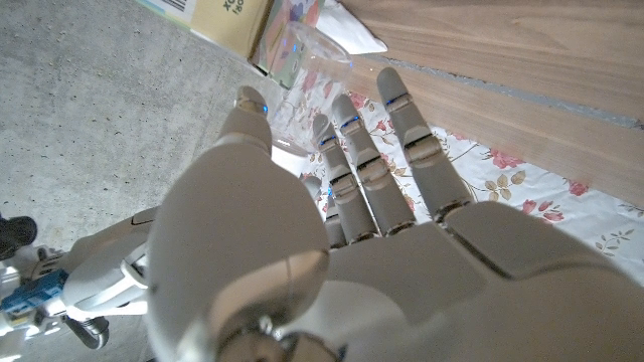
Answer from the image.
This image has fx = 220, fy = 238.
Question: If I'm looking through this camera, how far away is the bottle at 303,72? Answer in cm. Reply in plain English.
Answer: Close to 12.3 cm.

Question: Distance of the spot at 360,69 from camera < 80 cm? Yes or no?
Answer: yes

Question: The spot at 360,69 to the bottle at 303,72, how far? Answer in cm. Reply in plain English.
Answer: 32.3 cm or so.

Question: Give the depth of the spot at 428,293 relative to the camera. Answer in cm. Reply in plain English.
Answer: Looks like 5.4 cm.

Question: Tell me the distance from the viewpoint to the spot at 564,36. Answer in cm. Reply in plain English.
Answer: Maybe 13.5 cm.

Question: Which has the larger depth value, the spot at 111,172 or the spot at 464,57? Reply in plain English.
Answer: The spot at 111,172, by depth.

